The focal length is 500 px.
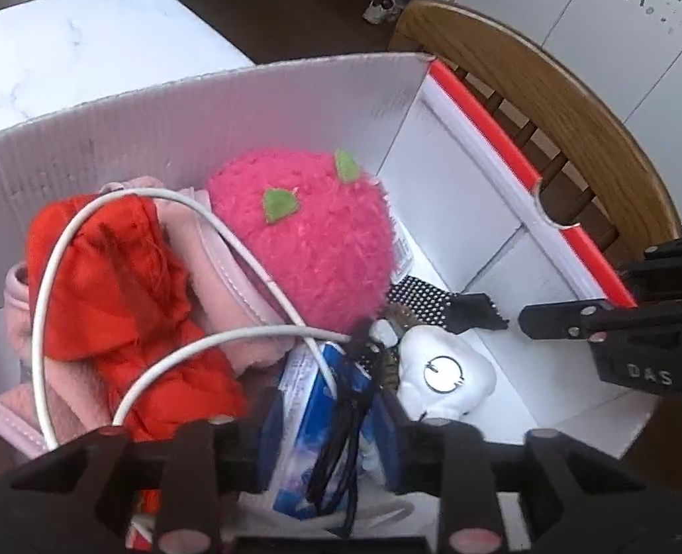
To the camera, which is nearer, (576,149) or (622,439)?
(622,439)

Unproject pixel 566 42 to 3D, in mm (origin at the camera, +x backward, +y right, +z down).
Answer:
(-1379, 744, -778)

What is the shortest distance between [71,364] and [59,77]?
0.26 m

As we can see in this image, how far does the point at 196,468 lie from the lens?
0.263 ft

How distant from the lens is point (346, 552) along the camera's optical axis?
0.196 feet

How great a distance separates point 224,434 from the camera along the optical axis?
99 millimetres

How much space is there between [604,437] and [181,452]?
8.11 inches

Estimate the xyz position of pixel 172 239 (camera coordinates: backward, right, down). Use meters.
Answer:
(-0.179, -0.064, -0.014)

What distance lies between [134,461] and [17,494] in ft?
0.10

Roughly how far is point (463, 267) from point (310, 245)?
4.74 inches

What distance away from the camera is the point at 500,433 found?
0.840 feet

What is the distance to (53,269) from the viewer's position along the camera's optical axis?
0.12 m

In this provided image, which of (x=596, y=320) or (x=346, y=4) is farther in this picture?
(x=346, y=4)

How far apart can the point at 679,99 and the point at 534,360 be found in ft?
4.74

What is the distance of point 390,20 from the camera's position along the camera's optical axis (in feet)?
5.97

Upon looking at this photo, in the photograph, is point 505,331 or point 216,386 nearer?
point 216,386

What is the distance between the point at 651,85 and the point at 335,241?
1539 millimetres

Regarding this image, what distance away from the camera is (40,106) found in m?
0.28

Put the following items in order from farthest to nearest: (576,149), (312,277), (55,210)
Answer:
(576,149) > (312,277) > (55,210)

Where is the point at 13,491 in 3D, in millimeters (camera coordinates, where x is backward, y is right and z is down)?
(-62, -54, 35)

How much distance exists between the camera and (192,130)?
20.1 centimetres

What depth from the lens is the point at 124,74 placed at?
31.9 centimetres

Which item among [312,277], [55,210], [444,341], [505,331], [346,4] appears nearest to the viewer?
[55,210]
